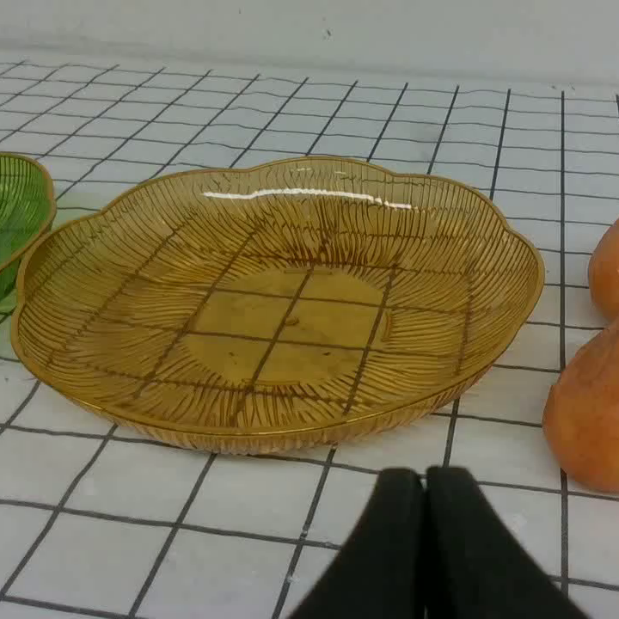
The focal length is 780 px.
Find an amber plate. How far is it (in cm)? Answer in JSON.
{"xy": [91, 258], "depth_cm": 43.3}
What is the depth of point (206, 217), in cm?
47.9
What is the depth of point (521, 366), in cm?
38.7
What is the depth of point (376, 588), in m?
0.082
